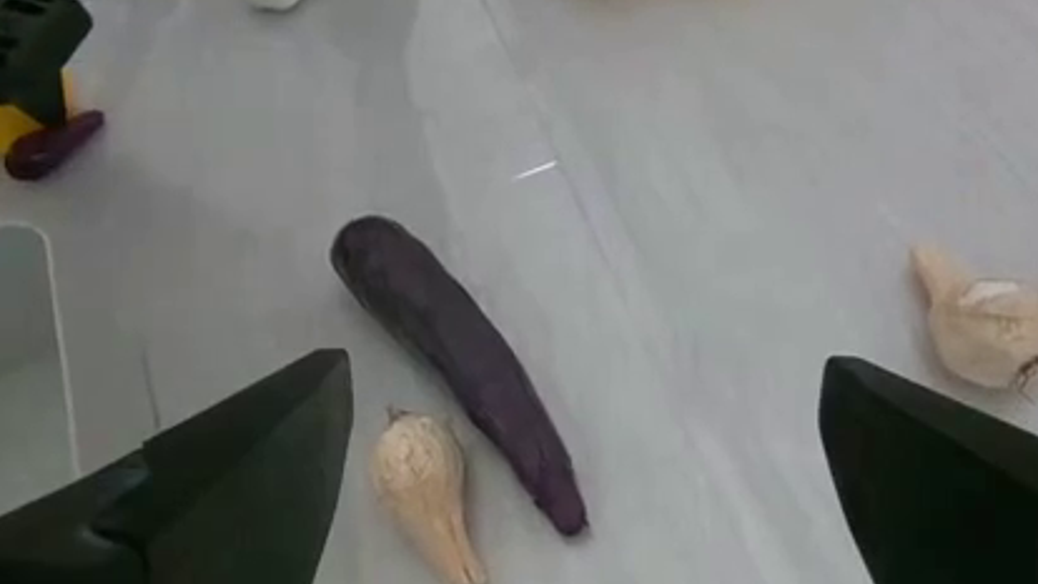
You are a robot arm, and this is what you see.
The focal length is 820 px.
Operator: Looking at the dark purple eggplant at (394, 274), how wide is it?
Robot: Probably around 3.0 cm.
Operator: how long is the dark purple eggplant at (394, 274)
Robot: Around 14.7 cm long.
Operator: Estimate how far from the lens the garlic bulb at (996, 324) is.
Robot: The garlic bulb at (996, 324) sits about 28.4 cm away.
